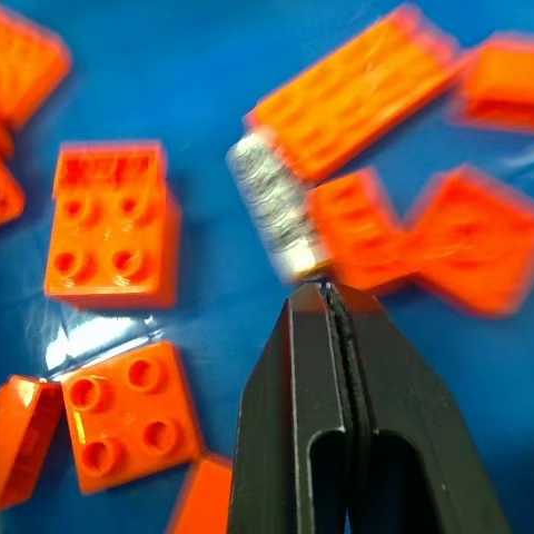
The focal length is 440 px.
- the orange block near (x=134, y=428) breadth: 3.1 cm
- depth reading for the orange block near (x=134, y=428): 11.1 cm
